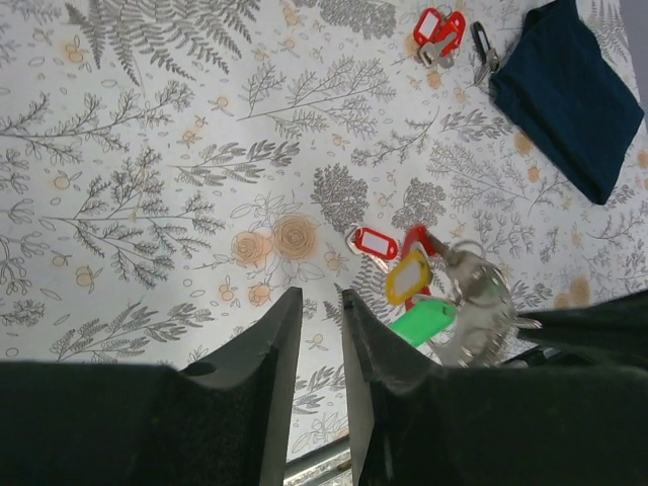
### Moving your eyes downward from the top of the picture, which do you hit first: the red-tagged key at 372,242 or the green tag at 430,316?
the red-tagged key

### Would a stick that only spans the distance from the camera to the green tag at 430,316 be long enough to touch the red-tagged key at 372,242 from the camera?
no

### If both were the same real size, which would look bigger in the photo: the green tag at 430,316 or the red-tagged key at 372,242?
the green tag

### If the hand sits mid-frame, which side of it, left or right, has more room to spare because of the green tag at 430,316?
left

